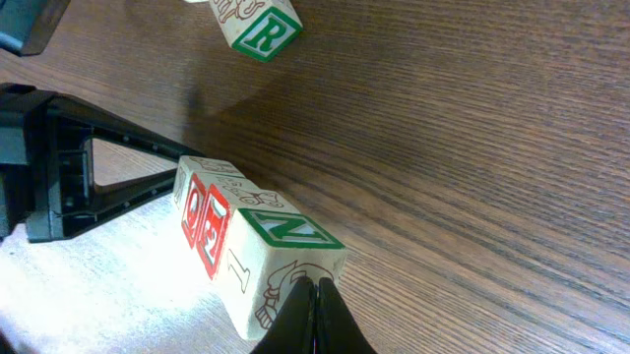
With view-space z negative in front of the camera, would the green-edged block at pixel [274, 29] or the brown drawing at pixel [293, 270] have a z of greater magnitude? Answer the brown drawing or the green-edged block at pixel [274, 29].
the green-edged block
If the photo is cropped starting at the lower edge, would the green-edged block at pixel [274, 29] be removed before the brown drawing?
no
